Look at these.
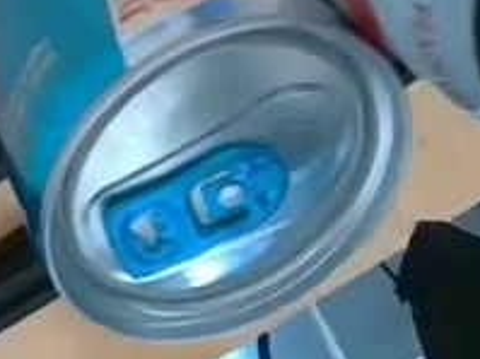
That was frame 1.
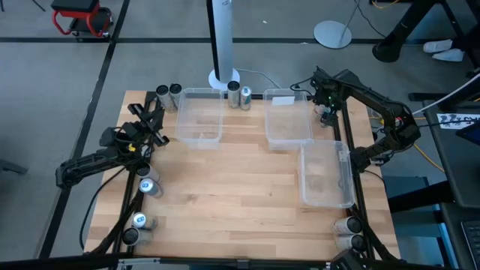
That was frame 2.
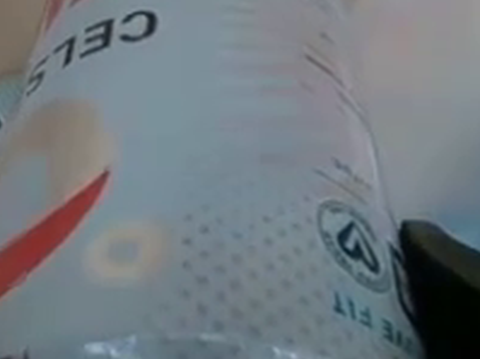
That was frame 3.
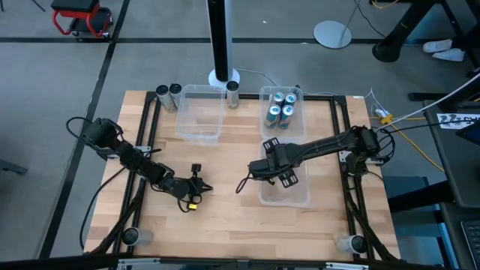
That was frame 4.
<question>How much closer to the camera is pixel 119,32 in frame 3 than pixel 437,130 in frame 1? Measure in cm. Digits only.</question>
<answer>21.9</answer>
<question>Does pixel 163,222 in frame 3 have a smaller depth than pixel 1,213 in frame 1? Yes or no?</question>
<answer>Yes.</answer>
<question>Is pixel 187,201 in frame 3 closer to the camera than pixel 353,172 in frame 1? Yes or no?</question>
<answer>Yes.</answer>
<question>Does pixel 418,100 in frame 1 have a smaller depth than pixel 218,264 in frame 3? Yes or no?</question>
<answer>No.</answer>
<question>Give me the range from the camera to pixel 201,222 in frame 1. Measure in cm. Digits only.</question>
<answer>10.5</answer>
